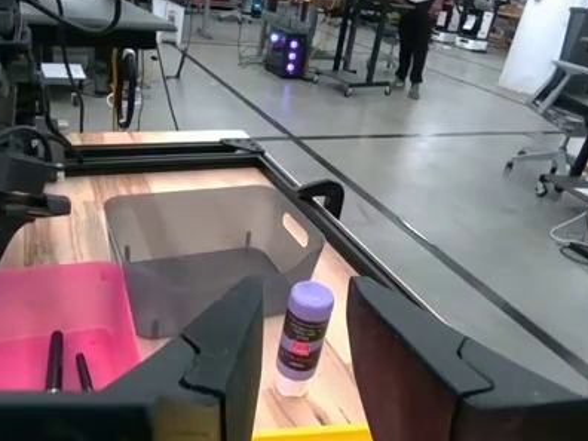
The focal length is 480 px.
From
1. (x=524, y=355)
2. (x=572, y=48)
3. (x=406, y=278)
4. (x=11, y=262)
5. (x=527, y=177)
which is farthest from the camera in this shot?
(x=527, y=177)

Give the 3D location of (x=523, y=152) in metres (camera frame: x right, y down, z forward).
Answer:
(1.778, -0.534, 3.868)

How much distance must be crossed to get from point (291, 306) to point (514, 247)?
2583 mm

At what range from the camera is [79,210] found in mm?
600

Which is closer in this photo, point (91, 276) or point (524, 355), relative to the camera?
point (91, 276)

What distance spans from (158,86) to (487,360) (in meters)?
4.385

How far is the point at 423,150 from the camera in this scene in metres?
3.841

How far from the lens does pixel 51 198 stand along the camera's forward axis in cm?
49.2

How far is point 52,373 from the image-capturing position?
36.5 cm

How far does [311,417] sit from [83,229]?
1.152 ft

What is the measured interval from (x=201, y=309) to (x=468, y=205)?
9.416ft

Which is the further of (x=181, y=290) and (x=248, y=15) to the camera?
(x=248, y=15)

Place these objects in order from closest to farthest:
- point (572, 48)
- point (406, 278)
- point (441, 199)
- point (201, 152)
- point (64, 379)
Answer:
1. point (64, 379)
2. point (201, 152)
3. point (406, 278)
4. point (441, 199)
5. point (572, 48)

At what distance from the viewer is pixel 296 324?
1.191 feet

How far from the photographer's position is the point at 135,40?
1.147 meters

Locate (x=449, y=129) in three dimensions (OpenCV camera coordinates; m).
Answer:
(1.393, -0.821, 4.452)

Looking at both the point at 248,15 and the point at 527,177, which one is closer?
the point at 527,177

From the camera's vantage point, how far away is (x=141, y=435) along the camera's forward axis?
3.4cm

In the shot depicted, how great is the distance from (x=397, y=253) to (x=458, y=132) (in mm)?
2414

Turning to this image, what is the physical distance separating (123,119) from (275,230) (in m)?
1.346

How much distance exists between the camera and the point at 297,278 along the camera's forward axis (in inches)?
18.54

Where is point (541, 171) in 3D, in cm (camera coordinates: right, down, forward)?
(190.5, -38.1, 385.4)

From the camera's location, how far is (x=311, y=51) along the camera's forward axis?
516.7cm
